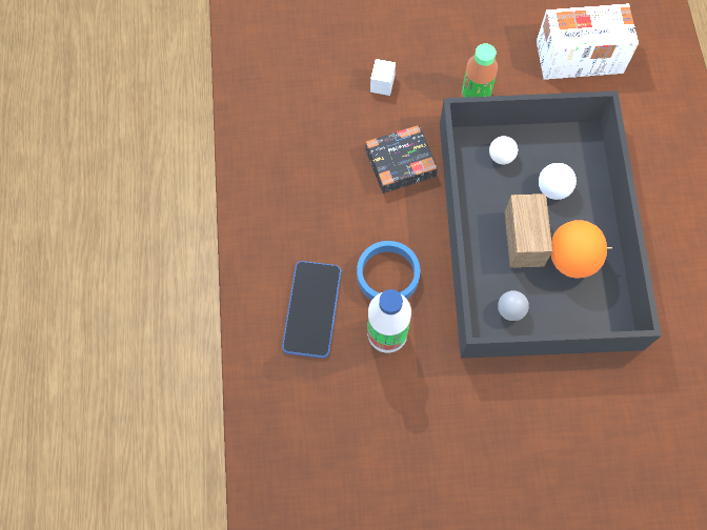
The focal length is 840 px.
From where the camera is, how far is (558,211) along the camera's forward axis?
127.2cm

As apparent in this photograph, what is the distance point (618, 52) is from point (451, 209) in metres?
0.372

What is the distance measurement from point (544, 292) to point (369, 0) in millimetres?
578

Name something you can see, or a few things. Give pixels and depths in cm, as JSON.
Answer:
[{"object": "box", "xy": [586, 41], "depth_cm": 128.6}, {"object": "ball", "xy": [503, 149], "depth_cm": 126.5}, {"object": "bottle", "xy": [480, 73], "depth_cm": 125.6}]

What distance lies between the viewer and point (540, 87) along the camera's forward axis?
135.3cm

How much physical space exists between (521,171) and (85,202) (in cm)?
117.6

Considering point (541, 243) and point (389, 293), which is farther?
point (541, 243)

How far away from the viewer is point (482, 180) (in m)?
1.292

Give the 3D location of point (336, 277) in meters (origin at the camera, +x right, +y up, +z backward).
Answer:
(-0.025, -0.018, -1.232)

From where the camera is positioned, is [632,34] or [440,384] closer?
[440,384]

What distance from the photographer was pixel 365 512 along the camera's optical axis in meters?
1.121

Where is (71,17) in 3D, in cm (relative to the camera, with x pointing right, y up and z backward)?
(-75.1, 65.9, -223.8)

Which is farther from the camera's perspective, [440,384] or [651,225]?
[651,225]

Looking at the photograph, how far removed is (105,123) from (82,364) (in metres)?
0.622

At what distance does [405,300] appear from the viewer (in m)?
1.109

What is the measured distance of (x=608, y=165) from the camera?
1294 millimetres

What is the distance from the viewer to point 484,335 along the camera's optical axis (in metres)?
1.203

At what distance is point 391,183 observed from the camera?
1265 mm
